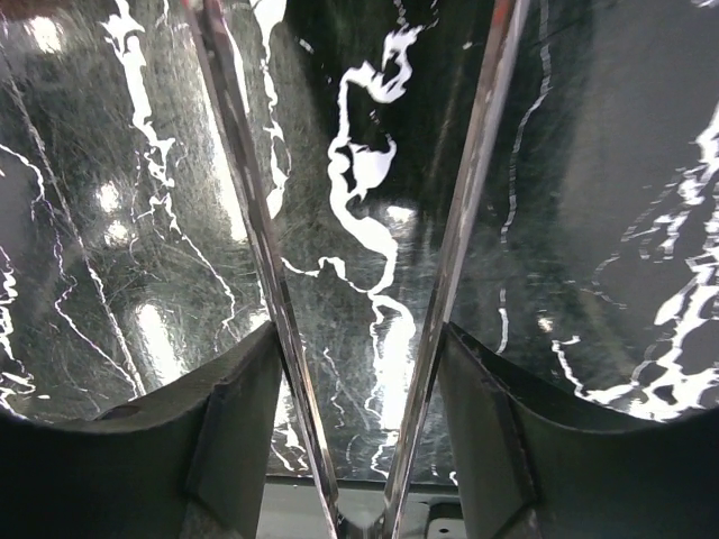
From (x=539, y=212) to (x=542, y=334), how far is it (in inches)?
2.37

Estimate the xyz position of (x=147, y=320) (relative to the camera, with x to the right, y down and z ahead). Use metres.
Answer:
(-0.101, 0.022, 0.204)

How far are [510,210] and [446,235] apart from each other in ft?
0.082

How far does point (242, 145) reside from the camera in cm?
15.2

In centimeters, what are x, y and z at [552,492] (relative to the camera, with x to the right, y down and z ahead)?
(2.6, 3.0, 6.0)

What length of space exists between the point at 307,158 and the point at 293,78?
0.088 ft

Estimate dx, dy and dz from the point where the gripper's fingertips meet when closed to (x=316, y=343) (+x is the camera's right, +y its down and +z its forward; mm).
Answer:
(-20, 13, 56)

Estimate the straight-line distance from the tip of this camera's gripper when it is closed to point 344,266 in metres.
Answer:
0.039

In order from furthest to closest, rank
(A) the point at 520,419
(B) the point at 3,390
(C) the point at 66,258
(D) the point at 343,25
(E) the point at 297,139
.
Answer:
(B) the point at 3,390, (C) the point at 66,258, (E) the point at 297,139, (D) the point at 343,25, (A) the point at 520,419

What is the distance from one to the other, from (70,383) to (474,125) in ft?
0.787

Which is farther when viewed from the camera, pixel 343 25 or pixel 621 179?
pixel 621 179

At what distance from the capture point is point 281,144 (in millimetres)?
152

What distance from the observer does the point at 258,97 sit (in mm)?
144

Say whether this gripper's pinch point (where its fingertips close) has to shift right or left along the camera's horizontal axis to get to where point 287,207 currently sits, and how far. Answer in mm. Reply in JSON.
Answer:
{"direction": "left", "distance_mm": 27}

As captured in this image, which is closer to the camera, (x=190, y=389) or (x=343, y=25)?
(x=190, y=389)

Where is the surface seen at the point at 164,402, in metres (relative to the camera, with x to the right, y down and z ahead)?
(-0.037, 0.024, 0.081)

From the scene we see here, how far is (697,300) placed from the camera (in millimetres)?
178

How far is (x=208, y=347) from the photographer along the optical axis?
211 mm

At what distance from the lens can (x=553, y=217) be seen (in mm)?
161

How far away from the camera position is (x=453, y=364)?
0.123m

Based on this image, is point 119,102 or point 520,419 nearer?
point 520,419

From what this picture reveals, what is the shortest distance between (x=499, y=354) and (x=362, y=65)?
136 mm

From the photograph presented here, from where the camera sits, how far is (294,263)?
0.180 metres

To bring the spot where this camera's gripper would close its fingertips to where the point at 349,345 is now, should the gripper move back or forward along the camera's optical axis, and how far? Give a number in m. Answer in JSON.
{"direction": "forward", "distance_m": 0.055}

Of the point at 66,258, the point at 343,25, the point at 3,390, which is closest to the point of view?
the point at 343,25

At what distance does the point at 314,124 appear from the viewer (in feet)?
0.485

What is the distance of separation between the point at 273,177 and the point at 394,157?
1.75 inches
